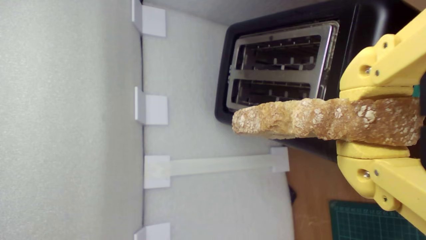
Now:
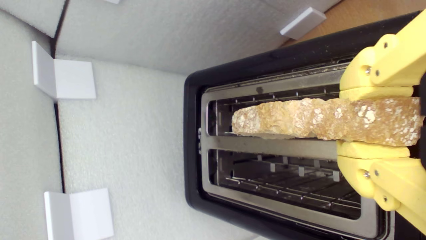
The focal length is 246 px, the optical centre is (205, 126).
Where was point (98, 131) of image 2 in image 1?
[165, 59]
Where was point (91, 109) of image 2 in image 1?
[162, 43]
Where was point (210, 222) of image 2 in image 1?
[230, 137]
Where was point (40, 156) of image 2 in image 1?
[132, 67]
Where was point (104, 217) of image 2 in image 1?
[163, 112]
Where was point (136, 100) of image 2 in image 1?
[192, 42]
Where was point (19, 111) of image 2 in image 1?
[123, 37]
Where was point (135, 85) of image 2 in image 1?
[192, 30]
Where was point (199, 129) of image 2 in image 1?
[230, 66]
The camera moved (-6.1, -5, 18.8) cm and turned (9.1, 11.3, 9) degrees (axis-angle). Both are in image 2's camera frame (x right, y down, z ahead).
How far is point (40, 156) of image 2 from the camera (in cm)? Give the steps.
Same point in image 1: (132, 67)
Lens distortion: small
With the camera's turn undone = (132, 67) rotated by (-9.1, -11.3, -9) degrees = (72, 121)
Shift in y = 121 - 156 = -35 px
Pixels from centre = 121 - 126 = -5 px
Depth = (focal length × move down - pixels from centre × move ahead) / shift = (246 × (-5) - (-5) × 18.8) / (-35) = (-1230 - (-94)) / (-35) = -1136 / (-35) = 32.5 cm
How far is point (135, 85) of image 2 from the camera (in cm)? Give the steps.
Same point in image 1: (192, 30)
Lens distortion: small
With the camera's turn undone = (192, 30) rotated by (-9.1, -11.3, -9) degrees = (132, 77)
Shift in y = 77 - 85 = -8 px, too small to triangulate
Estimated depth ≈ 48.8 cm
